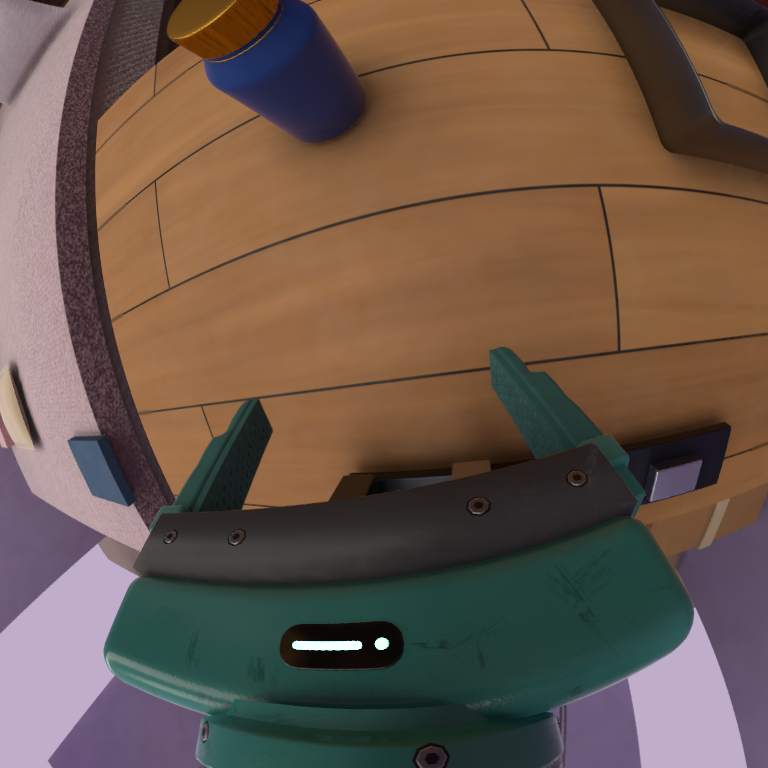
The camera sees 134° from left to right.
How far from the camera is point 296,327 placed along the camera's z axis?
9.59 inches

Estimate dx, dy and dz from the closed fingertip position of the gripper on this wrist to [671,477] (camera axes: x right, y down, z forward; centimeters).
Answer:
(22.5, 6.8, 2.3)

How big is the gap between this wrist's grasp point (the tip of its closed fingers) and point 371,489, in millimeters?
91

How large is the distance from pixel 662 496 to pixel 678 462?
3.0 centimetres

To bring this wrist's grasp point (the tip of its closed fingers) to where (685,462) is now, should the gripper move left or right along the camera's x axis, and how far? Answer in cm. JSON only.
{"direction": "right", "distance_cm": 23.8}

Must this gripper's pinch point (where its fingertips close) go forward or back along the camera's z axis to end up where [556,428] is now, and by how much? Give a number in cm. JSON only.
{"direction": "back", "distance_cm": 6.5}

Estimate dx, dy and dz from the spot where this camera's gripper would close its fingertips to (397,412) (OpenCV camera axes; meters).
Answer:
(0.015, 0.018, 0.095)

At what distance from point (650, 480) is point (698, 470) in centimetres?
4.8

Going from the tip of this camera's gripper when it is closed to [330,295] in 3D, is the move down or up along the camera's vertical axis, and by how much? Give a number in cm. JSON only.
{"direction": "up", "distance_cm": 6.8}

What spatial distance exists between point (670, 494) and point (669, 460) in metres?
0.029

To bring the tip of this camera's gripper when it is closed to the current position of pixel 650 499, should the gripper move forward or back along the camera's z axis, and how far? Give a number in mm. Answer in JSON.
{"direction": "forward", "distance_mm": 33}

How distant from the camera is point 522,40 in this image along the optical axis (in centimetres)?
13.0

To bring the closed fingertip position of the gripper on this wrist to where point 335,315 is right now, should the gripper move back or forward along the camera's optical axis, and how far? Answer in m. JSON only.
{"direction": "forward", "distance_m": 0.081}

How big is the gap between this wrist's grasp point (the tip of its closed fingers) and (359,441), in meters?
0.119

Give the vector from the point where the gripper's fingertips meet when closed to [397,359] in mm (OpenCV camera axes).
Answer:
(14, -22, 82)

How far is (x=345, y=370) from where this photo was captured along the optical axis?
9.68 inches

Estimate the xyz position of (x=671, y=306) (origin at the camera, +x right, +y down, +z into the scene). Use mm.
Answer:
(214, -58, 172)

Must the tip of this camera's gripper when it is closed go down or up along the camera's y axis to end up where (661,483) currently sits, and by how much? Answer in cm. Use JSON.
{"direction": "down", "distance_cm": 7.2}

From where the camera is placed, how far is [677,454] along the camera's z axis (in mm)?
182

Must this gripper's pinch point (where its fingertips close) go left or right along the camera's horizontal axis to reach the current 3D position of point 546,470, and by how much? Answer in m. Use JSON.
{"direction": "right", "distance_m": 0.037}
